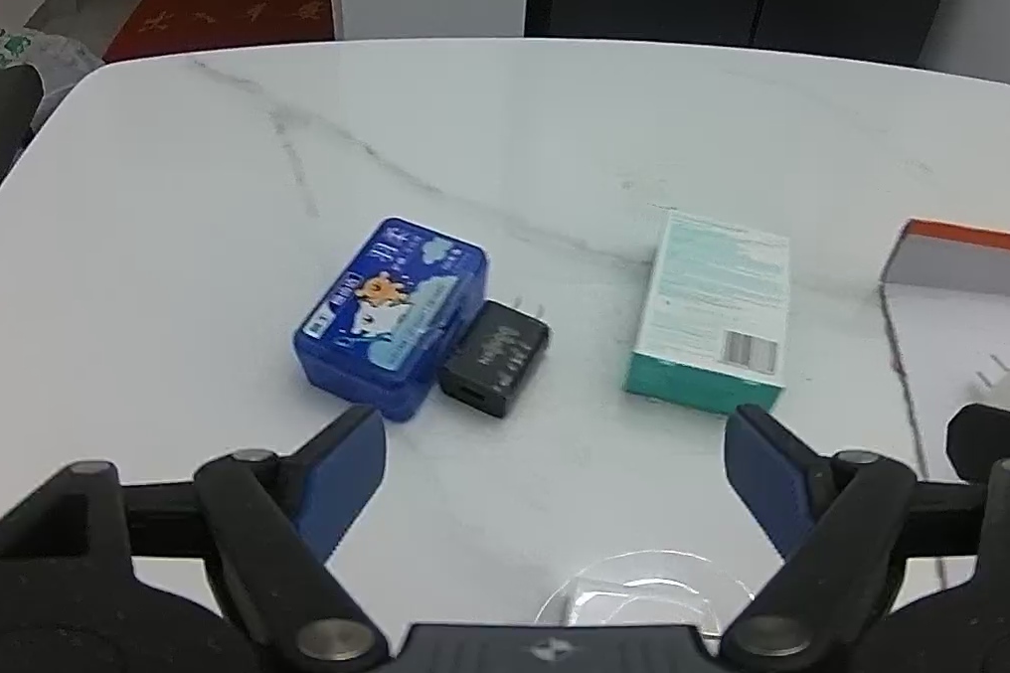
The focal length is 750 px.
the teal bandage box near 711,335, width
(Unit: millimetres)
67 millimetres

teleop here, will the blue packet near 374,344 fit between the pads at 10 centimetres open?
yes

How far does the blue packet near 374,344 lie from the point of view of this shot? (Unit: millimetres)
309 millimetres

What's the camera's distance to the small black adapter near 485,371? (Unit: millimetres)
320 millimetres

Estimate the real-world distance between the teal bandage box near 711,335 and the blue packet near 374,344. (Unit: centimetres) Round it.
15 centimetres

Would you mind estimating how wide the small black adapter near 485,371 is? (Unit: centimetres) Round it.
3 centimetres

